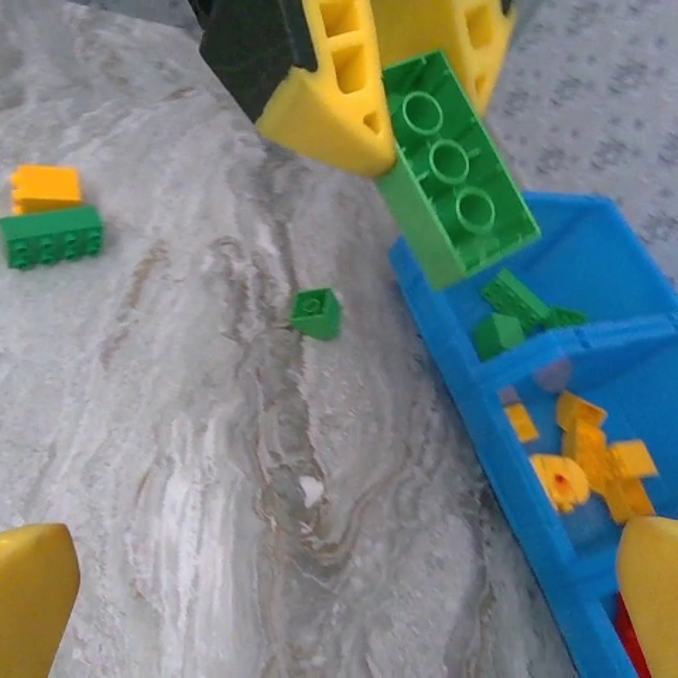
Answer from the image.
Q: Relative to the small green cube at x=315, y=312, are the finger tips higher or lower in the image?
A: Lower
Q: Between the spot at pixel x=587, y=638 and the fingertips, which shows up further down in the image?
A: The spot at pixel x=587, y=638
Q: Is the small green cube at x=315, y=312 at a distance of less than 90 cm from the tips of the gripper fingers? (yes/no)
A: Yes
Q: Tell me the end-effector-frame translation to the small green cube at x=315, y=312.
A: Left 2.2 cm; down 9.8 cm; forward 34.1 cm
